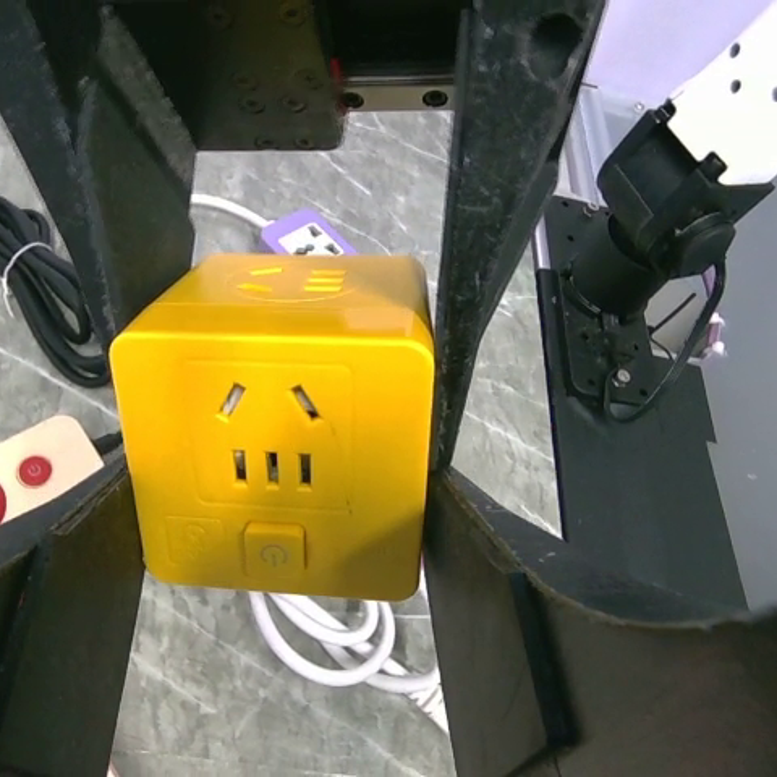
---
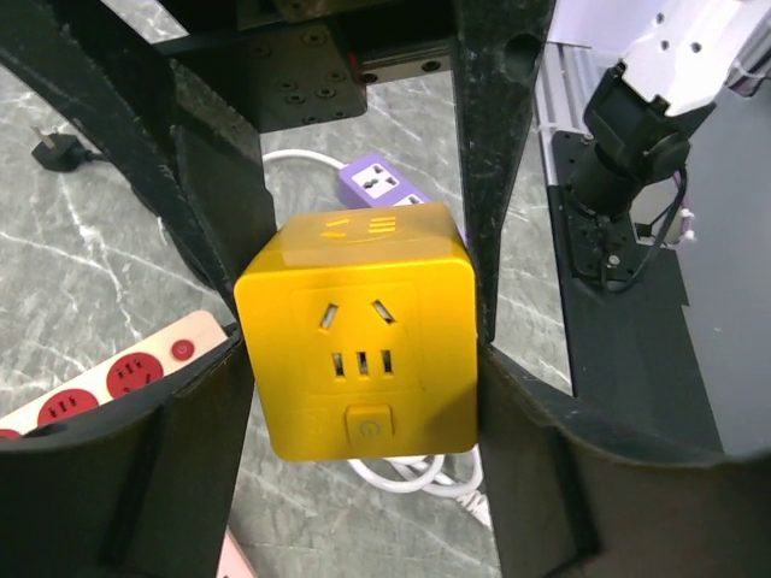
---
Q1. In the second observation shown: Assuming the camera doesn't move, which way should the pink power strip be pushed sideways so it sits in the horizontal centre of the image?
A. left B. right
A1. B

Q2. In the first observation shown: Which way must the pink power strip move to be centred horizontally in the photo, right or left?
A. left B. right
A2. B

